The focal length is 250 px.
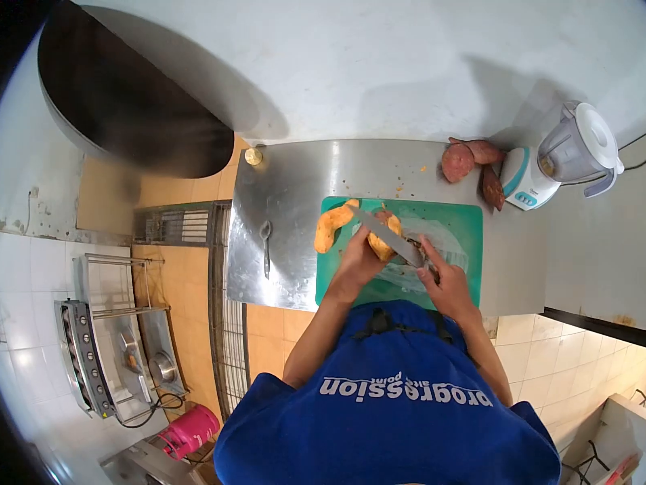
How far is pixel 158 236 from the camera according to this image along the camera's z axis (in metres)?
2.139

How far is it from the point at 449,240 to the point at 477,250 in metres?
0.103

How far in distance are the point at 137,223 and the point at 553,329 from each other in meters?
3.911

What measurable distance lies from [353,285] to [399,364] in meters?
0.185

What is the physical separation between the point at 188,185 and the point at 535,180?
224.0cm

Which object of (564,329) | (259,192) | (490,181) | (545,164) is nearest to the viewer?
(545,164)

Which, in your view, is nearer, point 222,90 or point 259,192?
point 222,90

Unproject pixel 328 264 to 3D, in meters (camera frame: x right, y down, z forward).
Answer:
(0.015, 0.060, 0.672)

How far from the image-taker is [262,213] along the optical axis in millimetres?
746

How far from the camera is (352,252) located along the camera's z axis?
0.444 meters

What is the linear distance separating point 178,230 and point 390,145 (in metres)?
1.953

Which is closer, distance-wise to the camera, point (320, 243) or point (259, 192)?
point (320, 243)

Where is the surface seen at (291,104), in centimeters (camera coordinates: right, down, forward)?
(-8.5, -33.2, 53.2)

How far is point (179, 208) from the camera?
1979 millimetres

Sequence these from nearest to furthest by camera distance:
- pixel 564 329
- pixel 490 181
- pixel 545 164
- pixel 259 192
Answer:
pixel 545 164 < pixel 490 181 < pixel 259 192 < pixel 564 329

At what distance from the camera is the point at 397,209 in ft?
2.069

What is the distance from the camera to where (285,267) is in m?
0.717

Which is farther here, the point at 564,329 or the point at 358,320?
the point at 564,329

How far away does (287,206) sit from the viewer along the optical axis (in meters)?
0.726

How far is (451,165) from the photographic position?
553 mm

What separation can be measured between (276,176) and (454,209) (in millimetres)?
532

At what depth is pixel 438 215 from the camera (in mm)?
602

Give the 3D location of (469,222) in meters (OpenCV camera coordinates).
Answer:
(0.391, -0.055, 0.580)
